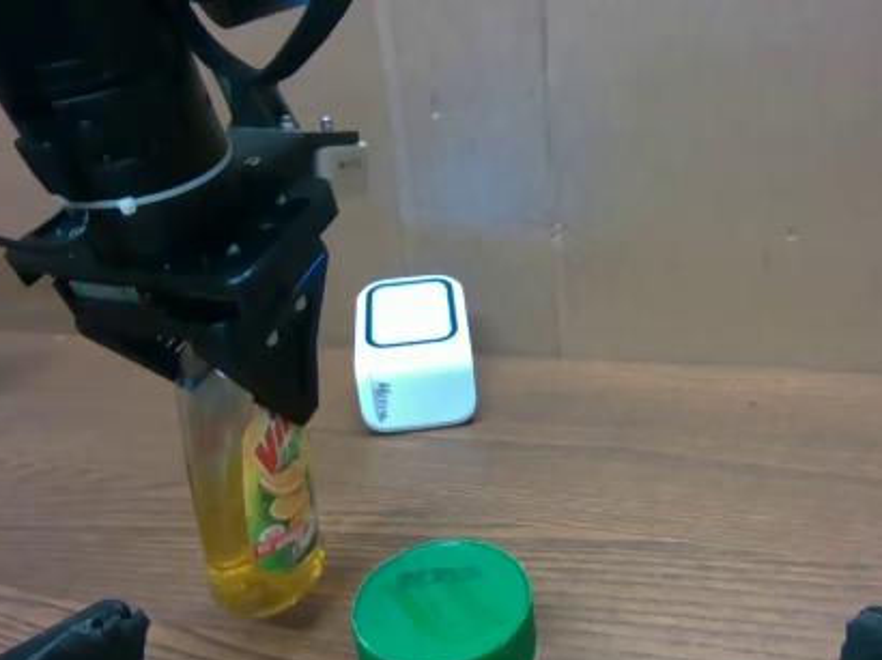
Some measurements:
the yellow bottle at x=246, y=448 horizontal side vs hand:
left
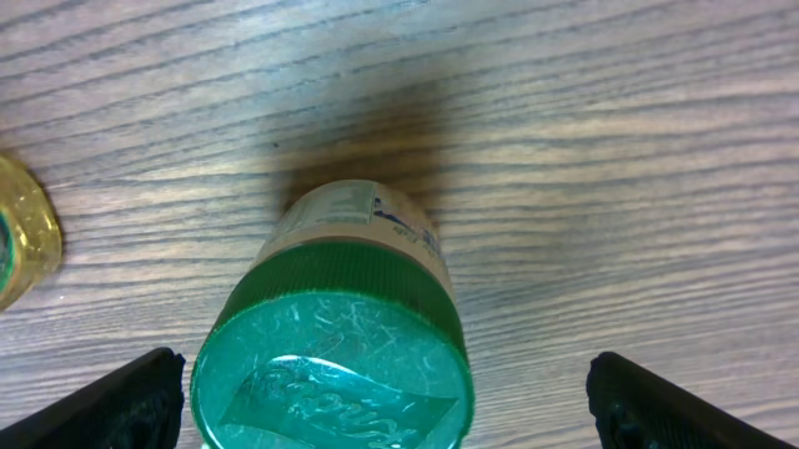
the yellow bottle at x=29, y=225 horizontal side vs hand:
left
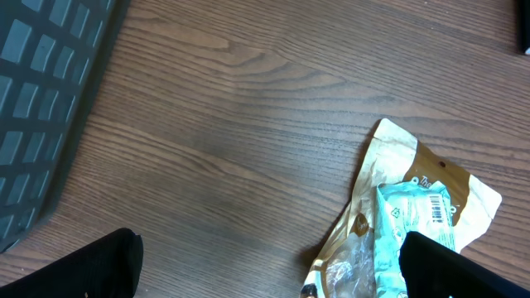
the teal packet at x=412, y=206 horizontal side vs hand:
right
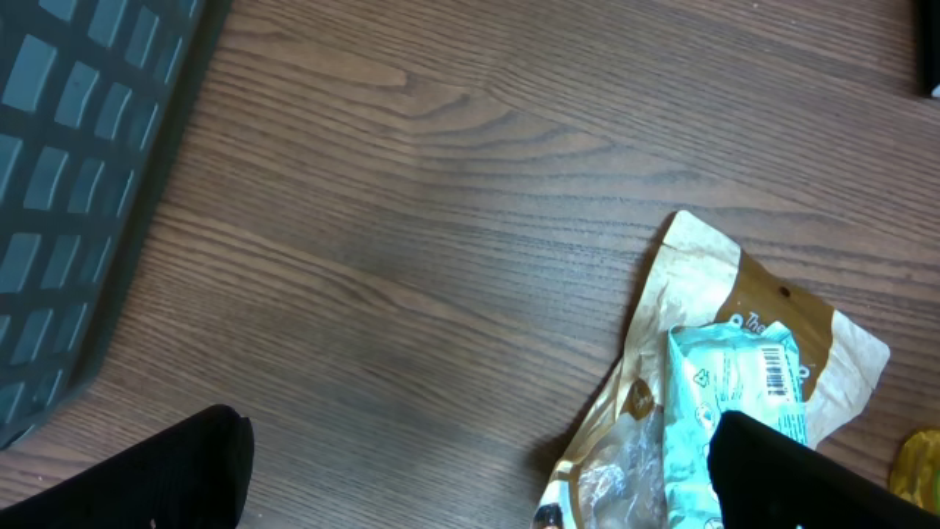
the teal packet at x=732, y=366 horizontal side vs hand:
right
